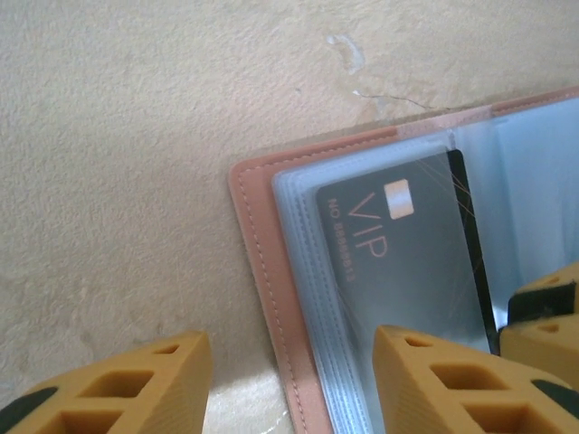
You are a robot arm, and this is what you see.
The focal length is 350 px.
Q: distance camera the spot at pixel (576, 250)
Measure in centimeters. Just the number.
A: 14.4
Q: distance camera the spot at pixel (302, 410)
Measure in centimeters. Just the number.
A: 11.6
Q: distance camera the spot at pixel (574, 110)
Measure in centimeters. Just the number.
A: 14.0
Q: distance camera the spot at pixel (52, 89)
Measure in centimeters. Just the number.
A: 9.0
Q: distance camera the spot at pixel (444, 99)
Measure in centimeters. Just the number.
A: 12.9
